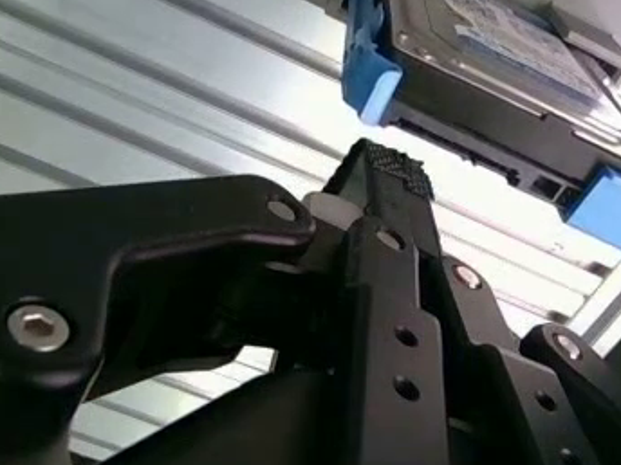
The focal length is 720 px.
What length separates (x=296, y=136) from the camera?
1.225 feet

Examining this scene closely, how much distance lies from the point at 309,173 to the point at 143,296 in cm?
29.4

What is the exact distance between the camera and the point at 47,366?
68 mm

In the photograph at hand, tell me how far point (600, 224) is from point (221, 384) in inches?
12.72

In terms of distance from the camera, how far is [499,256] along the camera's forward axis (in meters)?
0.41

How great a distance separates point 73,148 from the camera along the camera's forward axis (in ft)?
1.27

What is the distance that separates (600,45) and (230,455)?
0.901 feet

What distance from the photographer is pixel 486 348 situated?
102 millimetres

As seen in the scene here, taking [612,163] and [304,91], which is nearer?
[612,163]

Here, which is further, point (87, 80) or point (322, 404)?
point (87, 80)

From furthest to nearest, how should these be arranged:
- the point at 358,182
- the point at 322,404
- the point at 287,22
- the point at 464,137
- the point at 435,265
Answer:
the point at 287,22 → the point at 464,137 → the point at 358,182 → the point at 435,265 → the point at 322,404

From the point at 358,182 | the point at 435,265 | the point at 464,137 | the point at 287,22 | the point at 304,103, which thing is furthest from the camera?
the point at 304,103

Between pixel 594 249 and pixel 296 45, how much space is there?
20.1 cm

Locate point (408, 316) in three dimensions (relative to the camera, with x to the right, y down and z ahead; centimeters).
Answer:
(1.4, 1.2, 9.9)

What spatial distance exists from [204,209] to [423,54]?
0.10m

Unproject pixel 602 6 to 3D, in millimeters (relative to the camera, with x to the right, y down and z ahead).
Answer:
(131, -102, 316)

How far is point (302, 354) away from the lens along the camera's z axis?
0.11 m

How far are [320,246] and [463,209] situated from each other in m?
0.28

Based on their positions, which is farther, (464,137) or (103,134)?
(103,134)

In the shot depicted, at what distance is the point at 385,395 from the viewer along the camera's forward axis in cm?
8.0

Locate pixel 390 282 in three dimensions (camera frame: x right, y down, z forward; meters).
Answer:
(0.012, 0.007, 0.106)

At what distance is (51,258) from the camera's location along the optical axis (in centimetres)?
8.1

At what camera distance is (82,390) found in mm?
71
